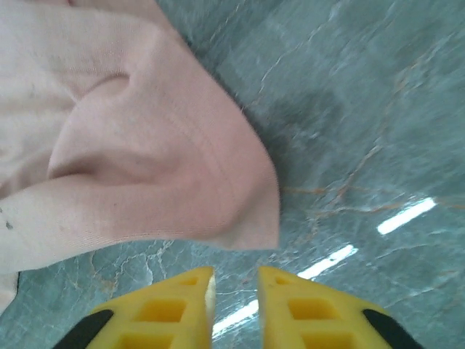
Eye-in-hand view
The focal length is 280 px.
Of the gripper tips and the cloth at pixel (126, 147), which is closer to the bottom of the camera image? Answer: the gripper tips
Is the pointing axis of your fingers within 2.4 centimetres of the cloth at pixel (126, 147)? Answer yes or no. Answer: no
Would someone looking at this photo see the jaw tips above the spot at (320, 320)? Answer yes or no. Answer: yes
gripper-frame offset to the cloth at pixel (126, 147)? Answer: left: 5.1 centimetres, up: 2.5 centimetres, forward: 5.6 centimetres
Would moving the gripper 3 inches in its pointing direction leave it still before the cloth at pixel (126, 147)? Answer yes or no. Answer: no
